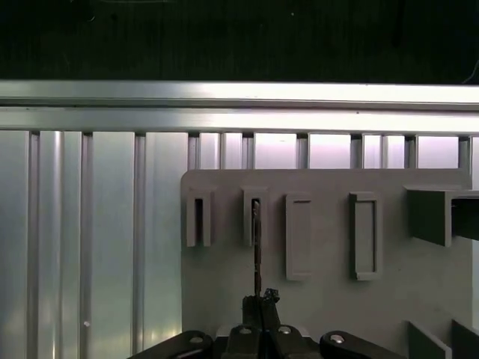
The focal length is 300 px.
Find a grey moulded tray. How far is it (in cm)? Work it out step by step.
Location: (355, 262)
Edges: (182, 264), (471, 264)
Size in pixels = 471 - 182 = 289 px
True size ≈ 20.7 cm
Distance = focal length * true size / size in pixels = 300 * 20.7 / 289 = 21.5 cm
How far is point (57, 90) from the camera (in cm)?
21.5
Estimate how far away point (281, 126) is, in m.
0.216
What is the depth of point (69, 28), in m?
1.030
